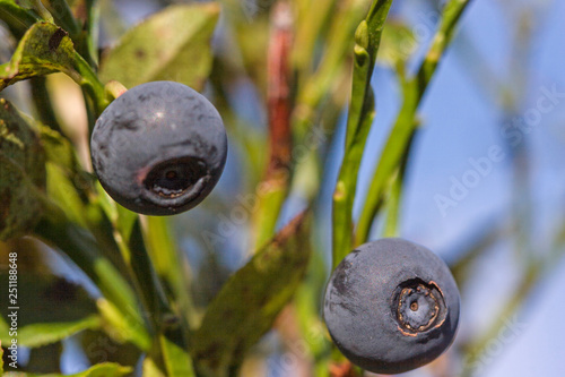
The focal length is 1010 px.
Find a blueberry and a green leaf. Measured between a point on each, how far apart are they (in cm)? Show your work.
Blueberry: at (159, 148), depth ≈ 5.5 cm
Green leaf: at (252, 300), depth ≈ 6.8 cm
Offset in the image plane ≈ 1.1 cm
Depth offset = 6.8 − 5.5 = 1.3 cm
Distance = √(offset in the image plane² + depth offset²) = √(1.1² + 1.3²) = 1.7 cm
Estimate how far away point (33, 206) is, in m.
0.065
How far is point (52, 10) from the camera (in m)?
0.059
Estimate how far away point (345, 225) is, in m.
0.064
